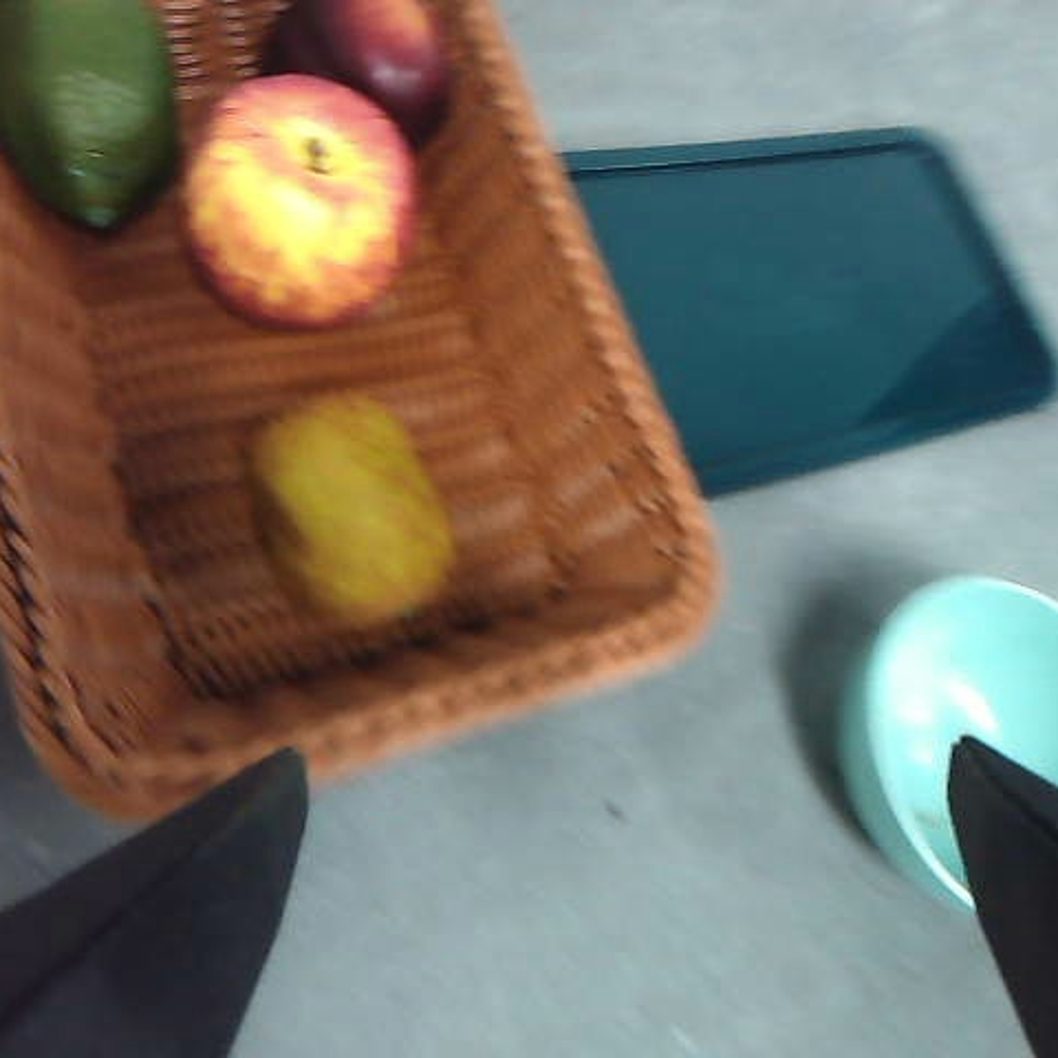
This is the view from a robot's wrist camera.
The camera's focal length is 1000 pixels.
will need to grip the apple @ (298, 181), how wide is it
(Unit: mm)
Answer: 68
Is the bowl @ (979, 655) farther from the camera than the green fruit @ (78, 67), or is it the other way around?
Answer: bowl
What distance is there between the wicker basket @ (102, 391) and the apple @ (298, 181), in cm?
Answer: 9.5
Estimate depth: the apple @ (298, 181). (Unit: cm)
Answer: 29.5
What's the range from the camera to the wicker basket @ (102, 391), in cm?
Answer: 32.0
